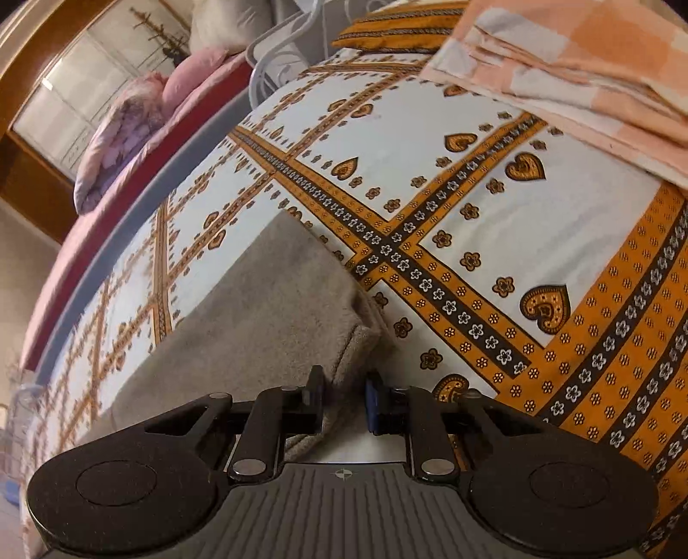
Tell me the distance between point 405,113 and point 116,413. Report lengths in m. Just the number. -> 0.383
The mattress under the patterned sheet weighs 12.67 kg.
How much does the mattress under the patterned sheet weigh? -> 12.67 kg
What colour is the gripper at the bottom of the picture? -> The gripper is black.
Give me the range from the camera to the peach-and-white checked cloth at 572,73. Report lengths in m. Just the number. -> 0.155
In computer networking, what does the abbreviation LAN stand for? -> Local area network
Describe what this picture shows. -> A black gripper reaches over a bed with a white, orange and black patterned sheet, where a grey-brown cloth lies in front of it and a folded checked cloth lies further back, with another bed in the background.
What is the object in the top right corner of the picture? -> It is a folded peach-and-white checked cloth.
